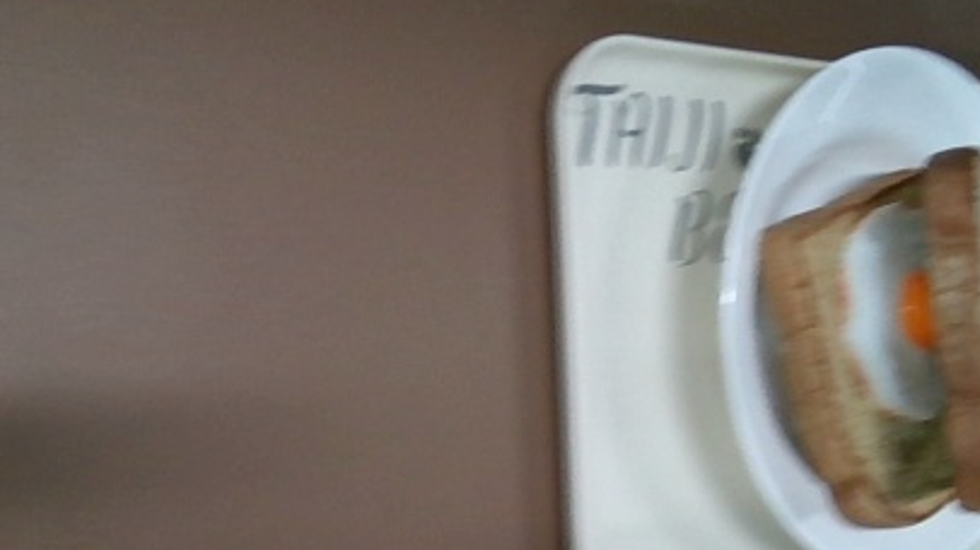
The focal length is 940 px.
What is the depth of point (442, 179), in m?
0.32
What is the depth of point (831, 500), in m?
0.40
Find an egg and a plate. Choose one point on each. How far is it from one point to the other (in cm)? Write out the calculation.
Egg: at (891, 334), depth ≈ 37.6 cm
Plate: at (884, 107), depth ≈ 40.3 cm
Offset in the image plane ≈ 10.0 cm
Depth offset = 40.3 − 37.6 = 2.7 cm
Straight-line distance = √(offset in the image plane² + depth offset²) = √(10.0² + 2.7²) = 10.4 cm
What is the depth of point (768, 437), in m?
0.39
